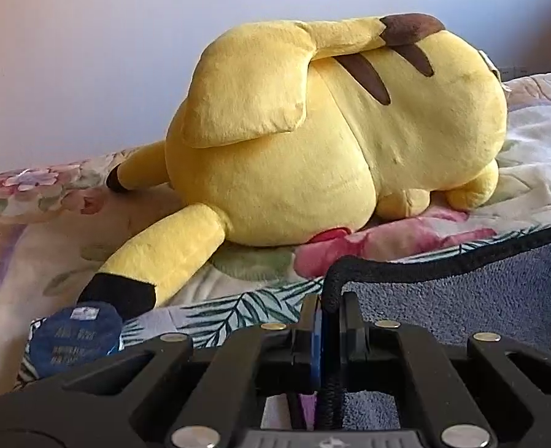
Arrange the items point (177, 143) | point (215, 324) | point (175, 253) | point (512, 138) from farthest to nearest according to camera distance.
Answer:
point (512, 138) > point (177, 143) > point (175, 253) > point (215, 324)

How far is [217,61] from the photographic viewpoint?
39.6 centimetres

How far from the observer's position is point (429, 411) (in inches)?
2.58

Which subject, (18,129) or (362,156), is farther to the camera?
(18,129)

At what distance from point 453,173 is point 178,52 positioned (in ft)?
3.650

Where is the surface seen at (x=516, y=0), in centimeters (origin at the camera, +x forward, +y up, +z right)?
(130.1, 78.6, 83.0)

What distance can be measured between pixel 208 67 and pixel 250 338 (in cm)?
34.3

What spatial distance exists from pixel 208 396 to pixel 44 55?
1528mm

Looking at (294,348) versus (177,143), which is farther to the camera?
(177,143)

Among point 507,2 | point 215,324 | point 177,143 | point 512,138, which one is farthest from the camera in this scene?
point 507,2

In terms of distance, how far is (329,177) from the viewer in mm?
429

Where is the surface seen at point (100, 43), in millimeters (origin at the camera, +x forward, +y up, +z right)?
(1287, 553, -567)

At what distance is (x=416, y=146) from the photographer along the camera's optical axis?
1.462ft

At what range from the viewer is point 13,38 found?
4.045ft

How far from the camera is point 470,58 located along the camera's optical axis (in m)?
0.437

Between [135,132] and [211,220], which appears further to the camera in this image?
[135,132]

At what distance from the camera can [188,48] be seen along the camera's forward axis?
1332mm

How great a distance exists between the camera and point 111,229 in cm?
53.5

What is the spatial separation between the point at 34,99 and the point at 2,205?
3.131 ft

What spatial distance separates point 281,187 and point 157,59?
110.2 cm

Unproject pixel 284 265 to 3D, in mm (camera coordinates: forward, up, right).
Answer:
(433, -39, 8)

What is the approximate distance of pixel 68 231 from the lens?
0.534m

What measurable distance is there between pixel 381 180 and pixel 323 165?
0.070 metres
